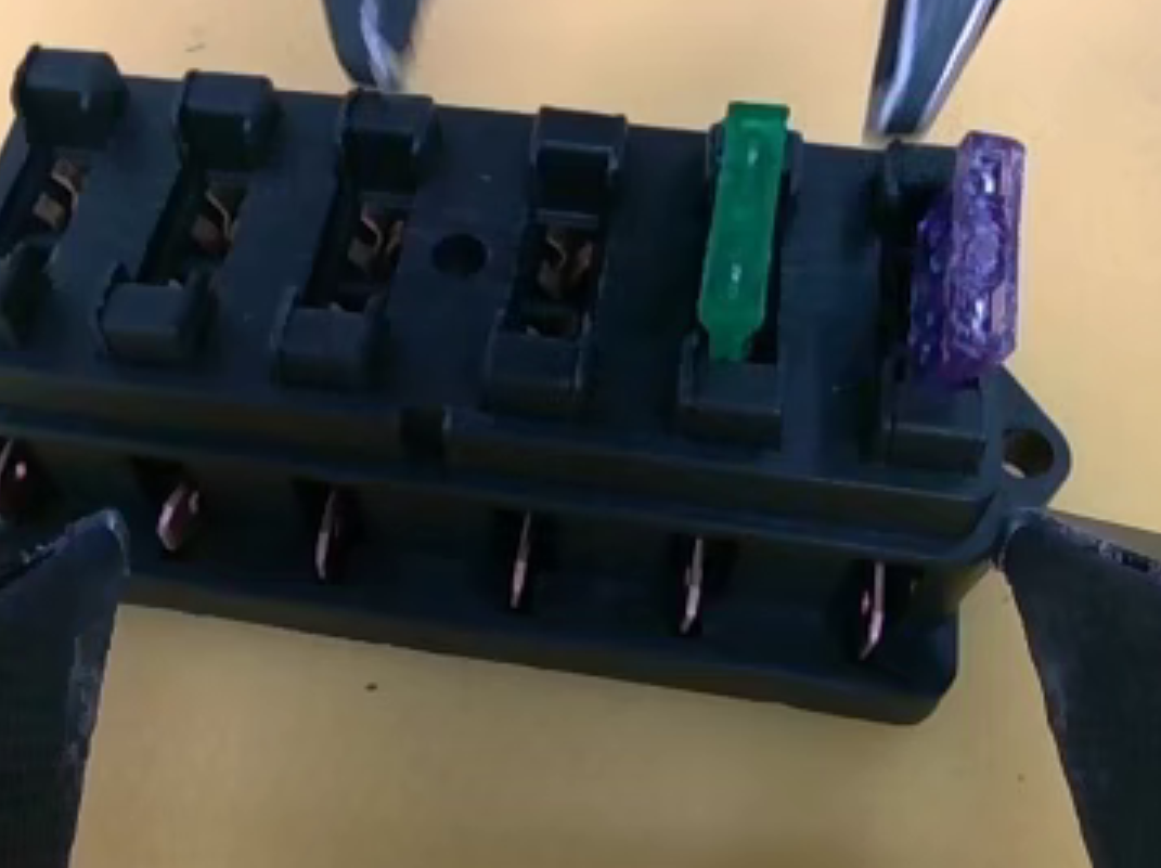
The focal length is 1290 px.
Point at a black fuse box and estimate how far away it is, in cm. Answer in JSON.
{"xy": [382, 372], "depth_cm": 11.2}
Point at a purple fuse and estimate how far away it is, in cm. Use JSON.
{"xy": [967, 268], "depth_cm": 10.4}
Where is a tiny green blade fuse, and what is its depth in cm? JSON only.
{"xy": [756, 128], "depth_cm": 11.2}
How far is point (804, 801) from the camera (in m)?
0.117
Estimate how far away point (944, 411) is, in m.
0.103
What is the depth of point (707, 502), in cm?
10.7
